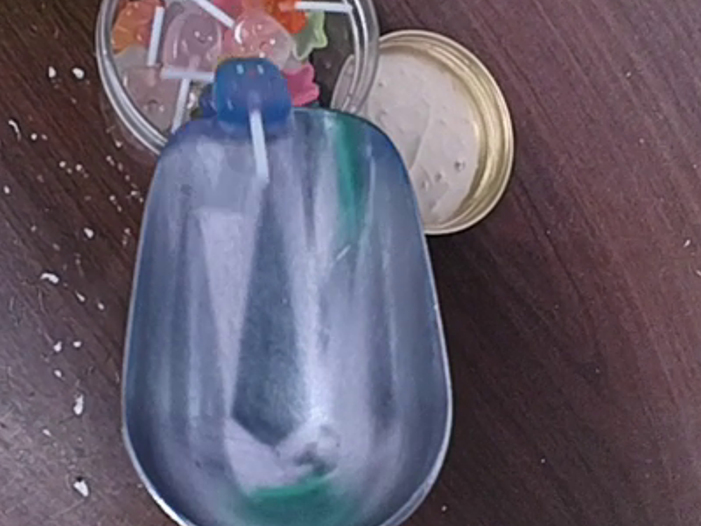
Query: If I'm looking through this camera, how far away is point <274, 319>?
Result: 9.9 cm
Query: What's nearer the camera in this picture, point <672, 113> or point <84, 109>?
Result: Point <84, 109>
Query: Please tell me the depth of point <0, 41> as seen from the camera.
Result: 18.1 cm
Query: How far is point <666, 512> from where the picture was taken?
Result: 33.2 cm
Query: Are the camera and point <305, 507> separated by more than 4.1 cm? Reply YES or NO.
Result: YES
